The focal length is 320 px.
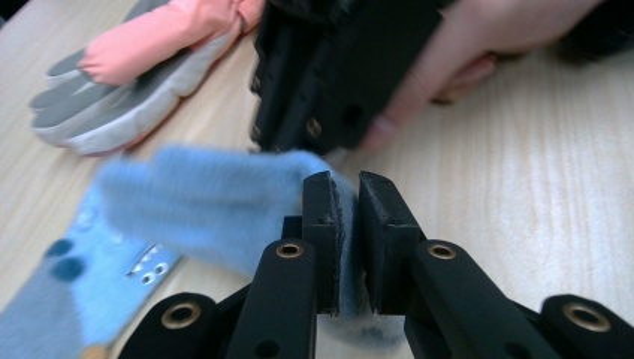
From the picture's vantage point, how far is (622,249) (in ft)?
0.40

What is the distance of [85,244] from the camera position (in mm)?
171

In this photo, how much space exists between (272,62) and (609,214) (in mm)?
150

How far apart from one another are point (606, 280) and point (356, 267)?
0.10 meters

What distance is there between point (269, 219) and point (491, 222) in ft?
0.33

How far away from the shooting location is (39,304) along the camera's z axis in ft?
0.50

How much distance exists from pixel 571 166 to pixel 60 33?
45.0 centimetres

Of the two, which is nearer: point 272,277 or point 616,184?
point 272,277

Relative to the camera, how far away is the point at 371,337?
96mm

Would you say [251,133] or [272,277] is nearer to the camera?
[272,277]

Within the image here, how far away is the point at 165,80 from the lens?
0.21 m

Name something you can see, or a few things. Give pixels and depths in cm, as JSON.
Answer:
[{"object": "wooden table", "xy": [524, 186], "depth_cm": 14.4}]

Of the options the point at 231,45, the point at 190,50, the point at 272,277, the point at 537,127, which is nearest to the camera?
the point at 272,277

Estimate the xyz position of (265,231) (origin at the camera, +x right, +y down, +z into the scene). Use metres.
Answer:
(-0.015, 0.016, 0.098)

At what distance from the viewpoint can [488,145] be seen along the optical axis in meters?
0.16

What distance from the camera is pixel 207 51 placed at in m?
0.22

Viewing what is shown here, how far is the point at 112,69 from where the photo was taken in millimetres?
180

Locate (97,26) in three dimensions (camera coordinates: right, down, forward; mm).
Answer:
(-219, -154, 323)
